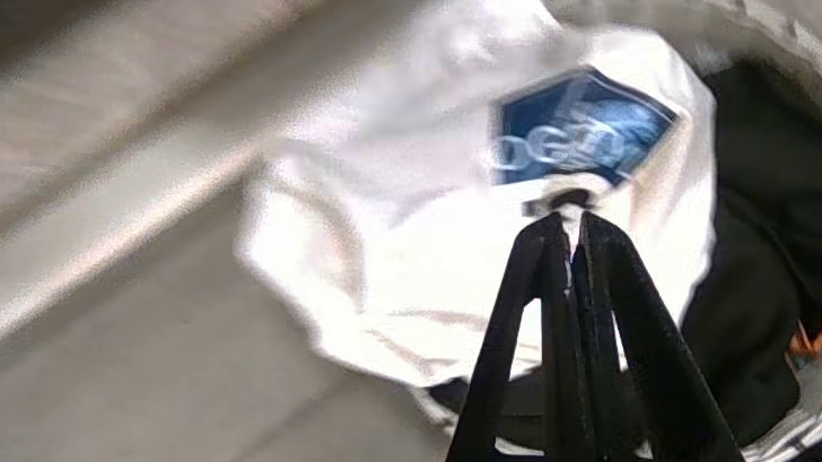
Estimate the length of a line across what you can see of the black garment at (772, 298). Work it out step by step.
Physical span ≈ 25.5 cm
Opposite edges: (760, 434), (792, 81)
Span in the image = sqrt((792 - 760)^2 + (434 - 81)^2) = 354 px
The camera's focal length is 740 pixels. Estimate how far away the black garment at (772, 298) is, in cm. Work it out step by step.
Depth = focal length * physical span / span in the image = 740 * 25.5 / 354 = 53.3 cm
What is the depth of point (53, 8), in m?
0.58
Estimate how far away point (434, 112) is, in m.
0.45
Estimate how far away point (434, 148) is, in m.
0.41
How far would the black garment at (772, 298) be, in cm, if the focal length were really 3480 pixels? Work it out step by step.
Depth = focal length * physical span / span in the image = 3480 * 25.5 / 354 = 250.7 cm
